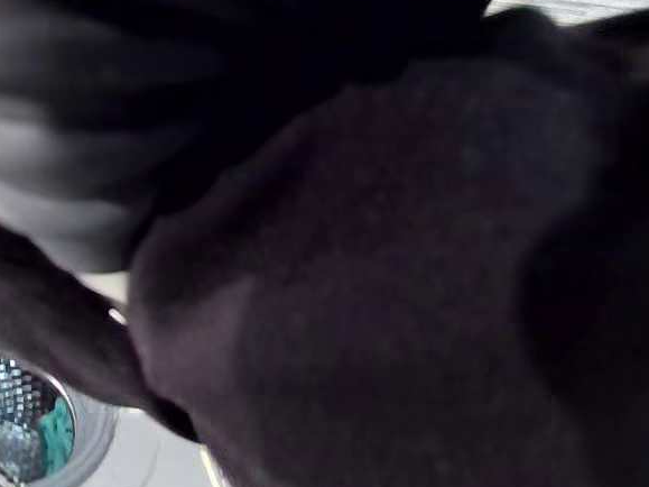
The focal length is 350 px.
3D distance between point (274,387) and point (308,342) (inches):
0.4
point (291,462) depth from viewpoint (inches):
2.4
point (454,320) distance from viewpoint (inches):
2.4
point (238,17) camera depth (inches):
2.2
